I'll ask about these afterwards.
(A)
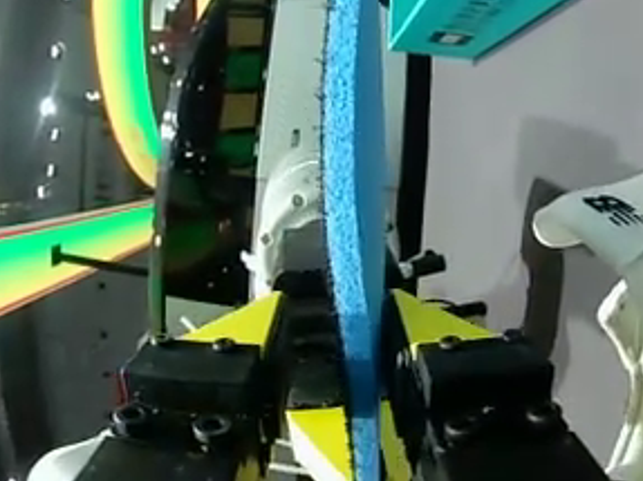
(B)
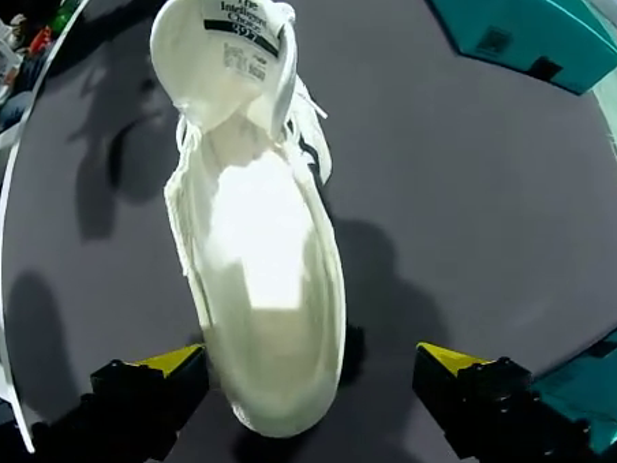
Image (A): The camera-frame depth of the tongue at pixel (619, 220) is 13 cm.
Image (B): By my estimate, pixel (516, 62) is 27 cm from the camera.
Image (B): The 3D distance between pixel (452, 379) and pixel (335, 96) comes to 26 cm.
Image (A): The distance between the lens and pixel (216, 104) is 259 cm.
